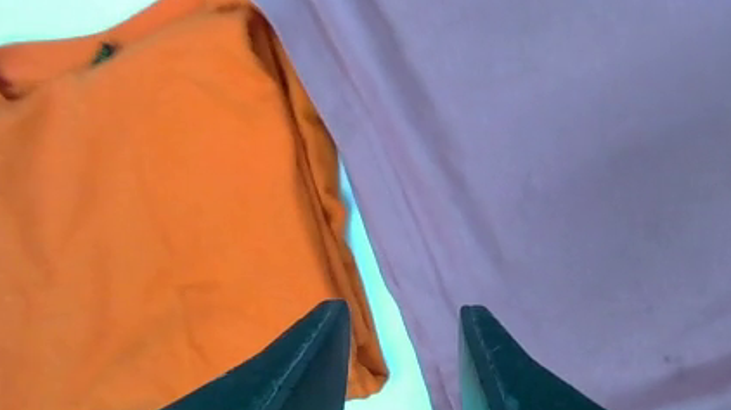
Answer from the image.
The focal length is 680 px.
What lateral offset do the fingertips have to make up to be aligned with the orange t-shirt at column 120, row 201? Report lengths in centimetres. 15.5 left
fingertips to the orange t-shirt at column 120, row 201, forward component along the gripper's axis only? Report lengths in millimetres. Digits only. 155
